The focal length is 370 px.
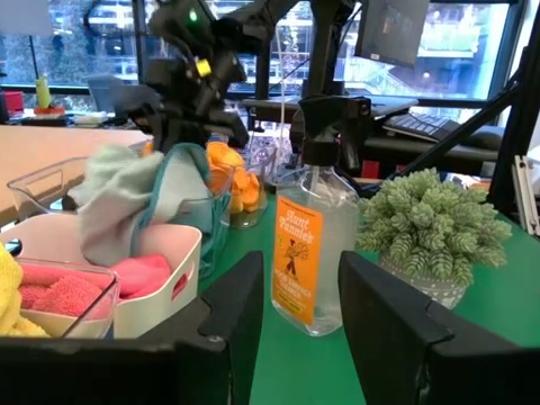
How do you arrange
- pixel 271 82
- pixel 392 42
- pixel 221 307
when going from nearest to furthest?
1. pixel 221 307
2. pixel 392 42
3. pixel 271 82

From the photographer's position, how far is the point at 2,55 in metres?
3.19

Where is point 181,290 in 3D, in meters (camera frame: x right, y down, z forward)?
(-0.077, 0.077, 0.313)

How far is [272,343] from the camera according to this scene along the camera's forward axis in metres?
0.34

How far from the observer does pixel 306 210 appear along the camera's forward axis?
1.046 feet

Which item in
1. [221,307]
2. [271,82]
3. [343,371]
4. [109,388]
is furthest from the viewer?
[271,82]

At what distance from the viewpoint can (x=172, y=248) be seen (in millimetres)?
385

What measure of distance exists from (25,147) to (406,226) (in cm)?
104.5

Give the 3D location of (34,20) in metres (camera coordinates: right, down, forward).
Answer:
(-1.890, -1.456, 2.838)

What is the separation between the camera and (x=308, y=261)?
32.8cm

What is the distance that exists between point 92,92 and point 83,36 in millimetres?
754

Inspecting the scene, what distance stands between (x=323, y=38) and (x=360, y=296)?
66.2 cm

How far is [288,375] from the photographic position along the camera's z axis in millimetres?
306

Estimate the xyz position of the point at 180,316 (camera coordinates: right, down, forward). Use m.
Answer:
(-0.016, 0.021, 0.066)

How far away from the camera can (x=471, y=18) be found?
3.07 m

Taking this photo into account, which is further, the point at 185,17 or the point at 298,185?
the point at 185,17

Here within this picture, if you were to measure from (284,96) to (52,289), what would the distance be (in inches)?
40.29

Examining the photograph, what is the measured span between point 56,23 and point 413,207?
3.77 m

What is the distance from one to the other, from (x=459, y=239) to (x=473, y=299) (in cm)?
13.7

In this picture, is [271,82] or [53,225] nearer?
[53,225]

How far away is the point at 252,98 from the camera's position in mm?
1241

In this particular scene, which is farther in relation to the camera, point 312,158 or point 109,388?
point 312,158

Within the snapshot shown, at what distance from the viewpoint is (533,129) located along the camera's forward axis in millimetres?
661
